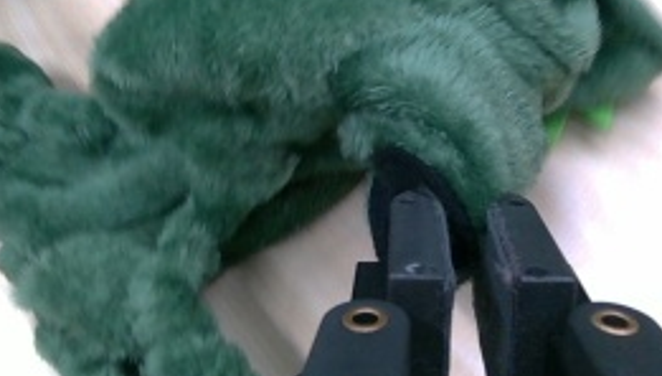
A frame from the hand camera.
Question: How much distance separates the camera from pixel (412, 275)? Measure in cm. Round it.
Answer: 7 centimetres

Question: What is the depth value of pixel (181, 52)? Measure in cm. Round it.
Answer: 13 centimetres

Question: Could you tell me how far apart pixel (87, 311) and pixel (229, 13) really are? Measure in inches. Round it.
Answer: 3 inches

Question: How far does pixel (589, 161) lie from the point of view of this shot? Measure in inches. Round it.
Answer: 7 inches

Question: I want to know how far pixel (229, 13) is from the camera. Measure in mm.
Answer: 137 millimetres

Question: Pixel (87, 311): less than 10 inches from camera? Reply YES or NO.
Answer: YES

